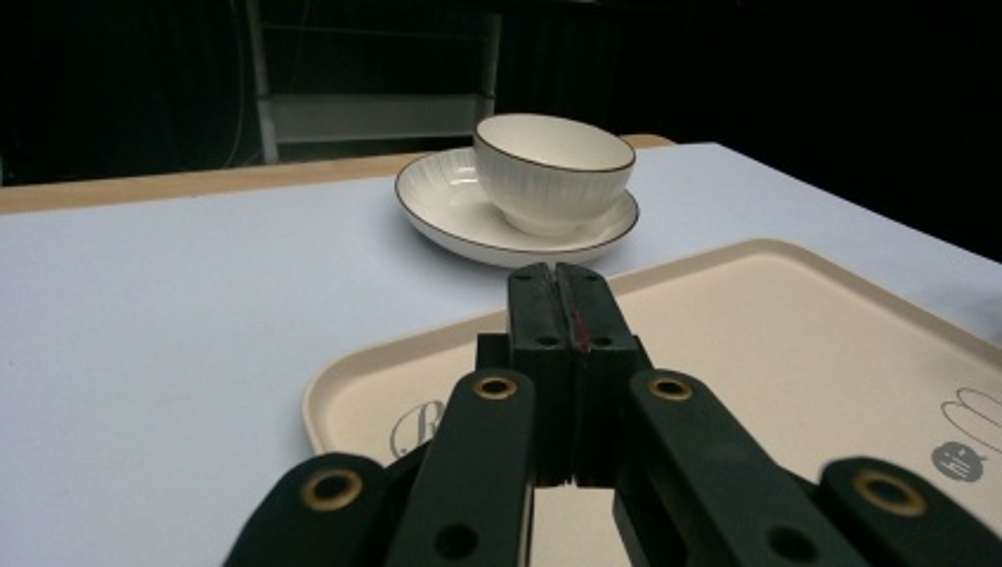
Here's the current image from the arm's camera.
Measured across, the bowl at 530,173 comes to 10.0 cm.
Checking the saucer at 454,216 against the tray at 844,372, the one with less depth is the tray.
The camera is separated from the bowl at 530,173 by 32.0 cm.
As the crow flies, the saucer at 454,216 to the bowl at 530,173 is 9.1 cm.
